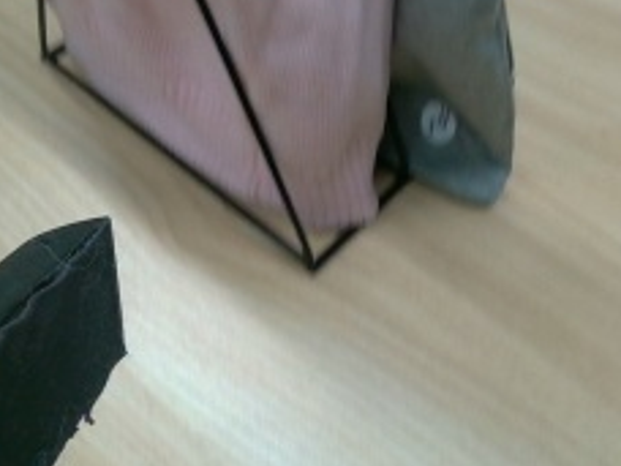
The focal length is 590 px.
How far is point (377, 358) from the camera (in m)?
0.217
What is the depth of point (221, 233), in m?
0.248
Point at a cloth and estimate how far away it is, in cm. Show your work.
Location: (450, 88)
Edges: (396, 39), (508, 41)
Apparent span = √((508 − 396)² + (41 − 39)²) = 112 px
Actual span ≈ 3.8 cm
Distance = focal length × actual span ÷ apparent span = 590 × 3.8 ÷ 112 = 20.0 cm
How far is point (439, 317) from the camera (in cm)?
22.9
